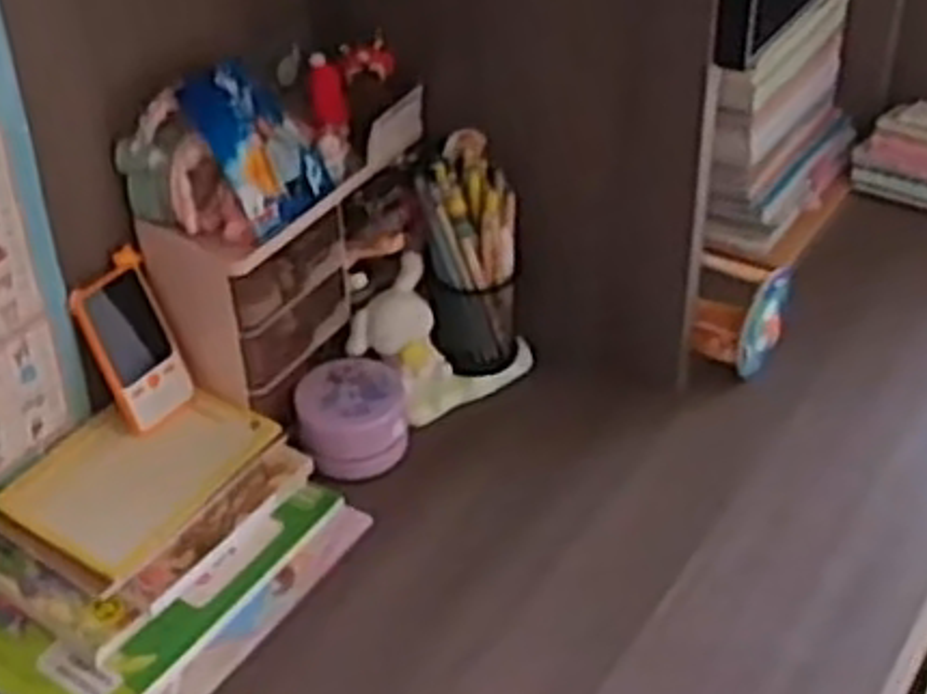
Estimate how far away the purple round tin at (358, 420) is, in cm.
97.5
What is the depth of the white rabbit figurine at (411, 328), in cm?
100.8
